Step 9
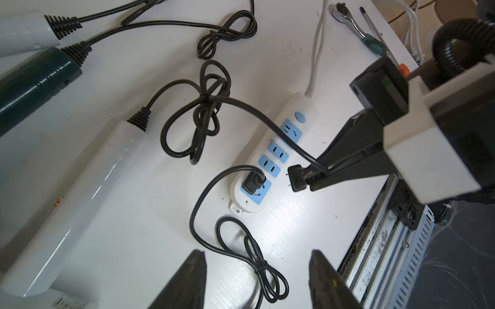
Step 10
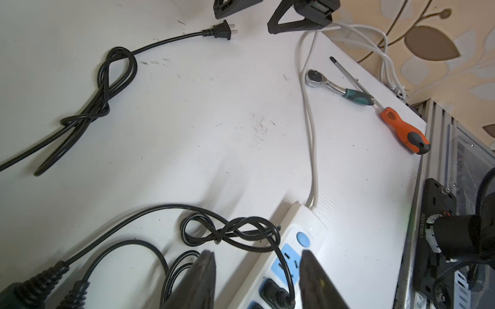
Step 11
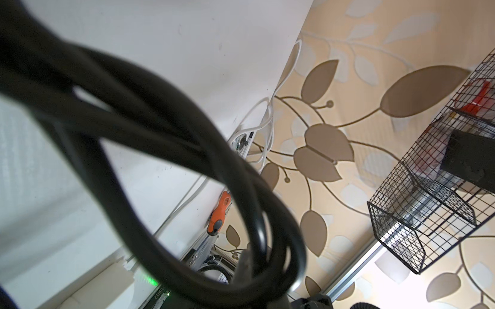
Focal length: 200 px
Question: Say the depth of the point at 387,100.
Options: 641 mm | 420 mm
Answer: 420 mm

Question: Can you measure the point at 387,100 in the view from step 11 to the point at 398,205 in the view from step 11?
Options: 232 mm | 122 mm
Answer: 232 mm

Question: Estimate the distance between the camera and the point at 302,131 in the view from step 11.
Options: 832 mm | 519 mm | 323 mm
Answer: 519 mm

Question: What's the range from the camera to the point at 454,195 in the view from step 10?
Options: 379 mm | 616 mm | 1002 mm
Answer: 379 mm

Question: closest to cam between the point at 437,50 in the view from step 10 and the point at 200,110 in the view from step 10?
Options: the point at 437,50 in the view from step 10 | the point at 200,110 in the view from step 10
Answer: the point at 200,110 in the view from step 10

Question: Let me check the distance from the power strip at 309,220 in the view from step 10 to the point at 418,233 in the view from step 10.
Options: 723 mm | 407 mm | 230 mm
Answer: 230 mm

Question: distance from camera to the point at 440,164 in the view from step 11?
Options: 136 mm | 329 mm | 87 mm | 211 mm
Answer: 329 mm

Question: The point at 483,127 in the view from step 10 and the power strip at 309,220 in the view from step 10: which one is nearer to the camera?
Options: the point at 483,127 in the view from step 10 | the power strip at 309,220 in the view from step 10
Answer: the power strip at 309,220 in the view from step 10

